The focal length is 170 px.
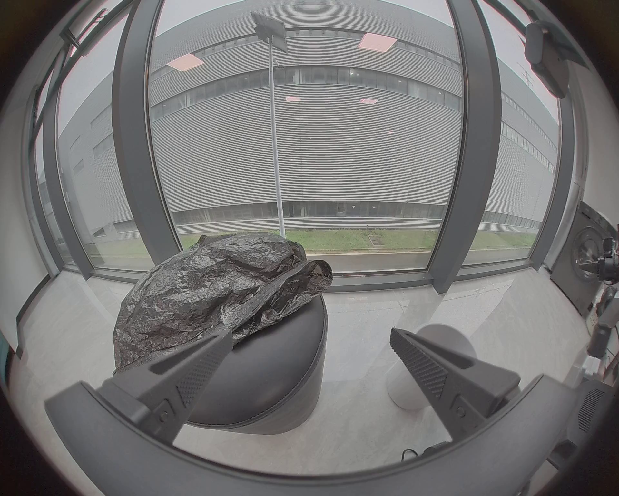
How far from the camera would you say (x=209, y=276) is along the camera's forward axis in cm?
22.0

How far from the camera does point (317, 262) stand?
23.3 centimetres

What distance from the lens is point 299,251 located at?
10.30 inches
